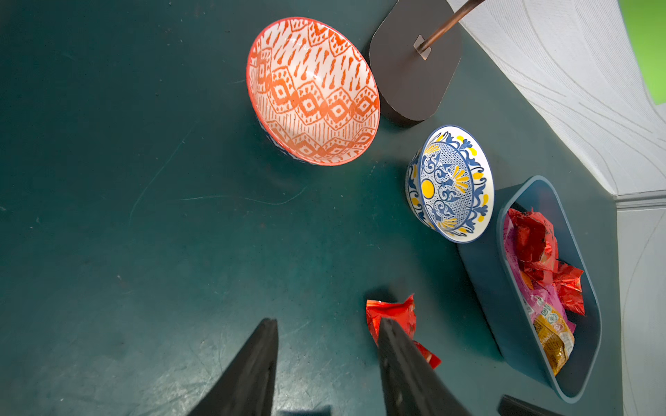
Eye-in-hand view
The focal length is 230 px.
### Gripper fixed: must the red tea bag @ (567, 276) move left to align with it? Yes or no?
Yes.

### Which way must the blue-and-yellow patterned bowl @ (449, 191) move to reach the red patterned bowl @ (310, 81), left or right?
Left.

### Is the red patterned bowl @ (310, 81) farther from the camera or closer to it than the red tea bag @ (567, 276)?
Closer.

